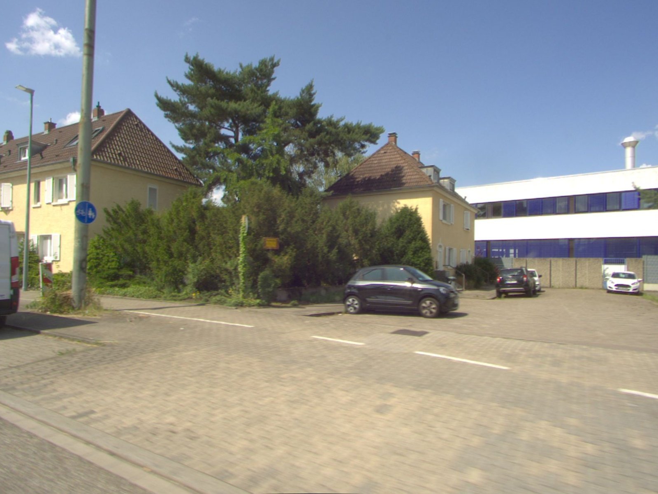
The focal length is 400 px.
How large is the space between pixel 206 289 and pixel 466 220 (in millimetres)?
23640

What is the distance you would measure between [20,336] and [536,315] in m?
13.3

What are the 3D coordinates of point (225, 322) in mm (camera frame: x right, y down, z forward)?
(-2283, 1600, 8751)

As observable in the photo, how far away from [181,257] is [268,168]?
7124 millimetres

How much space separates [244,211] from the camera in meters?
14.7

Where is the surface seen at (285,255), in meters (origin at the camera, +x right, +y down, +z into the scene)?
(-1.61, 0.31, 14.65)

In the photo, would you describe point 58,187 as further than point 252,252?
Yes

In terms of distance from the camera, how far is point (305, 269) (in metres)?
17.1

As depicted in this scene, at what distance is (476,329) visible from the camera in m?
9.57

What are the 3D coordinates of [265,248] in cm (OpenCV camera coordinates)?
(-227, 7, 1410)

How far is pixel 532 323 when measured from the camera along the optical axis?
36.3ft

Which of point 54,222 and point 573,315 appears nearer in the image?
point 573,315

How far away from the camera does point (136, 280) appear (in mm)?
16621

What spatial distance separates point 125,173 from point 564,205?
136ft

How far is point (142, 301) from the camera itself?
1259 centimetres

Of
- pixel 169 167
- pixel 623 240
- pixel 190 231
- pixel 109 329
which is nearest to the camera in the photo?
pixel 109 329

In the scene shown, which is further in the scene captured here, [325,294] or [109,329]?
[325,294]

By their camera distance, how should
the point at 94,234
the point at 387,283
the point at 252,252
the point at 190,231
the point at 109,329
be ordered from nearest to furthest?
the point at 109,329 → the point at 387,283 → the point at 252,252 → the point at 190,231 → the point at 94,234

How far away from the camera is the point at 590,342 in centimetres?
802

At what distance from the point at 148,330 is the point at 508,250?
41.4 m

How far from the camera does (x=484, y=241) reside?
44163 millimetres

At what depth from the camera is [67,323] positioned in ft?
26.7

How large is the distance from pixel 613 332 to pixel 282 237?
10.1m
